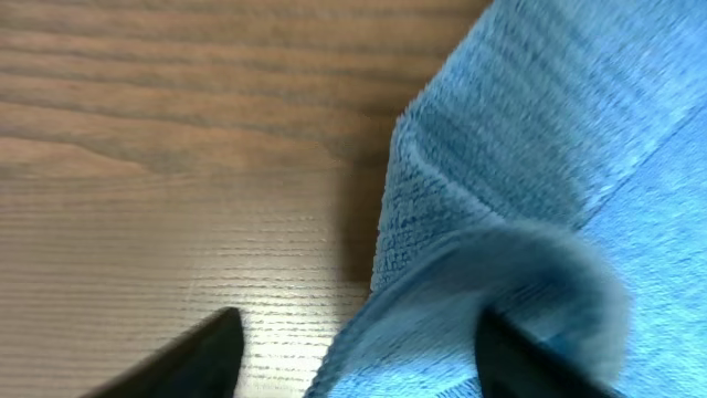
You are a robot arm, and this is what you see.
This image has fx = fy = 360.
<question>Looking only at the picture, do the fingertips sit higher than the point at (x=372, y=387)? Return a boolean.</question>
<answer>True.</answer>
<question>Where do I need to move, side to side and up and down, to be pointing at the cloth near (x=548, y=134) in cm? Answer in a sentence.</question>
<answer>To face the cloth head-on, the hand should translate 7.3 cm to the right and 3.5 cm up.</answer>
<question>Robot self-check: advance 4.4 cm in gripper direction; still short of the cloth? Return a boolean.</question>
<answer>true</answer>
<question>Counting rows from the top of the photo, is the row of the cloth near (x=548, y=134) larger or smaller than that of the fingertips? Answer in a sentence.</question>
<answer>The row number is smaller for the cloth near (x=548, y=134).</answer>
